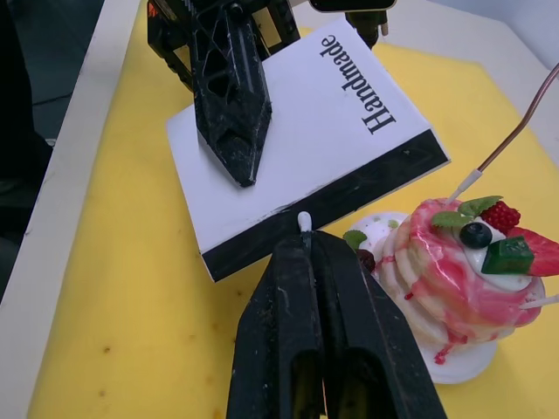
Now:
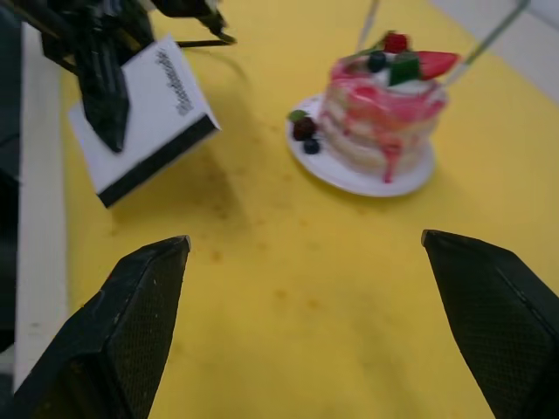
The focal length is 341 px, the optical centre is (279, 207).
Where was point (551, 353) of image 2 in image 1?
on the gripper
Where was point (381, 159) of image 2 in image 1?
[441, 339]
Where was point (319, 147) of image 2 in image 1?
hidden
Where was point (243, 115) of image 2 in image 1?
hidden
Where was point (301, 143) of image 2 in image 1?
hidden
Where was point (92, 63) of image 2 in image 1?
moved
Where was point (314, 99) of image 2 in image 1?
[376, 217]
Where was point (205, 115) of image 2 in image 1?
moved
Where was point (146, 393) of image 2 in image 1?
on the gripper
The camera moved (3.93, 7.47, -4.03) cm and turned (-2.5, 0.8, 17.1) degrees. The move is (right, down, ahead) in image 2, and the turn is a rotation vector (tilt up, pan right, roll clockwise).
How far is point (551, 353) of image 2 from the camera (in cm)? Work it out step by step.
In image 1: it moves with the camera, so can't triangulate
Depth by eye ≈ 5.7 cm
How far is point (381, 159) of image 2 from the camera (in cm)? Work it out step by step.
In image 1: (441, 339)
Lens distortion: small
Corrected for the turn = (441, 339) rotated by (2.5, -0.8, -17.1) degrees = (462, 270)
Parallax in y = 270 − 159 = 111 px
Pixels from centre = 270 − 207 = 63 px
Depth = (focal length × move down − pixels from centre × move ahead) ÷ parallax = (341 × 7.47 − 63 × (-4.03)) ÷ 111 = (2547.27 − (-253.89)) ÷ 111 = 2801.16 ÷ 111 = 25.2 cm
